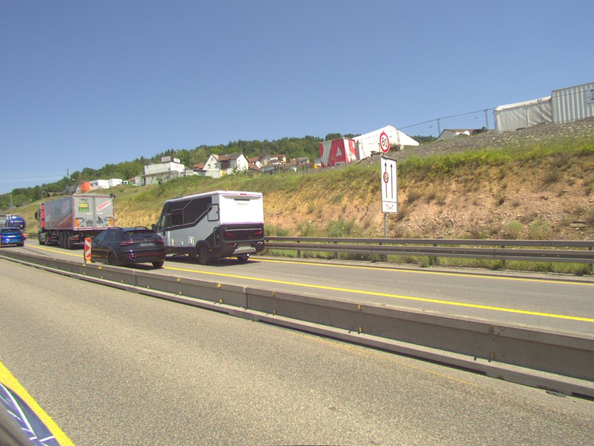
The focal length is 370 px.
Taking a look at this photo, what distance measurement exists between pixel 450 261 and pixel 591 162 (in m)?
8.34

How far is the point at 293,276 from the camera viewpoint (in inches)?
419

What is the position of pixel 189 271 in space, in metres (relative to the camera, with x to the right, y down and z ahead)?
(-3.59, 1.59, 12.55)

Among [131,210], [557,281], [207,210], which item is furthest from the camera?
[131,210]

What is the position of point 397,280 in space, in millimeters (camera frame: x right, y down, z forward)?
(2613, 1440, 9552)

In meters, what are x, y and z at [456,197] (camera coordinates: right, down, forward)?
(7.66, -1.16, 17.48)

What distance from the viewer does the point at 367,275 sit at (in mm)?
10586

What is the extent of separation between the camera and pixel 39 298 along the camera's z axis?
8.35 meters

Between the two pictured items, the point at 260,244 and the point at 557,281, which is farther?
the point at 260,244

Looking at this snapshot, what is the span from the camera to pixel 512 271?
32.6 feet

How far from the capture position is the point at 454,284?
8585 mm

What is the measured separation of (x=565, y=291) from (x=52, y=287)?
12.2 meters

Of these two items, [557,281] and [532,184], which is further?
[532,184]

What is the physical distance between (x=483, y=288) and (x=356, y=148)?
33.5 metres

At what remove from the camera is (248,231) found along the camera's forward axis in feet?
44.1

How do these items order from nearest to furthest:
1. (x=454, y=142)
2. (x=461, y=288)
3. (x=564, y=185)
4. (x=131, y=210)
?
(x=461, y=288) → (x=564, y=185) → (x=454, y=142) → (x=131, y=210)

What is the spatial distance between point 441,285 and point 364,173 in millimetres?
16132

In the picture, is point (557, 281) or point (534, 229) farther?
point (534, 229)

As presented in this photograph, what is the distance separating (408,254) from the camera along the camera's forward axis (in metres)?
11.9

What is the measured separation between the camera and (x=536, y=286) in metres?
8.02

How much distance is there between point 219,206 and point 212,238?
1.32 metres

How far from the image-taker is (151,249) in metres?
12.1

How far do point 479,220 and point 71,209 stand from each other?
82.6 ft
